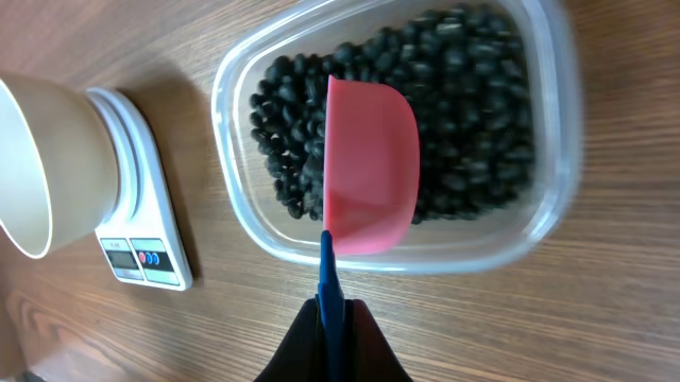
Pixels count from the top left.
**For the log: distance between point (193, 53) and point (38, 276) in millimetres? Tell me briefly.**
Taking depth into account, point (193, 53) and point (38, 276) are 650 millimeters apart.

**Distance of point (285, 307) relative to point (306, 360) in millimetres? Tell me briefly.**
The direct distance between point (306, 360) and point (285, 307) works out to 252 millimeters.

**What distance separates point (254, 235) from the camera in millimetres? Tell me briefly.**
Seen from the camera, point (254, 235) lies at a depth of 190 millimeters.

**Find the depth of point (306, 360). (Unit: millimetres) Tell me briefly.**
In this image, the depth of point (306, 360) is roughly 62 millimeters.

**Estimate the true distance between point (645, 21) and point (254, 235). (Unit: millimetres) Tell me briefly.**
Point (254, 235) lies at a distance from point (645, 21) of about 203 millimeters.

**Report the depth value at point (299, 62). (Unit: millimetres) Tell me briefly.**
The range from the camera to point (299, 62) is 172 millimeters.

